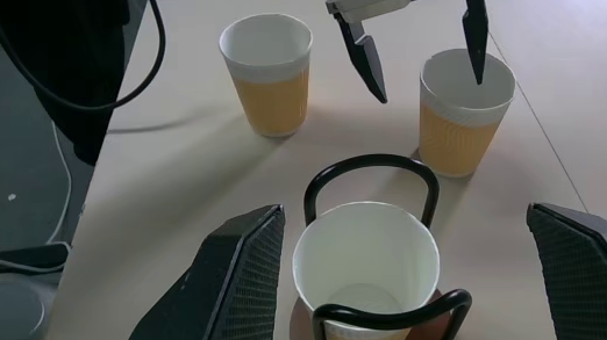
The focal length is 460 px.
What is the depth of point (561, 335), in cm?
8.7
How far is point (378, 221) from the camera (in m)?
0.248
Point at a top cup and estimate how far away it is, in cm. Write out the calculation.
Location: (266, 46)
Endpoints: (255, 15), (299, 126)
Size in the image = sqrt((299 - 255)^2 + (126 - 15)^2) = 119 px
Physical size ≈ 10.2 cm
Depth = focal length * physical size / size in the image = 460 * 10.2 / 119 = 39.4 cm
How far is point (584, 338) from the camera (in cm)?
7.8
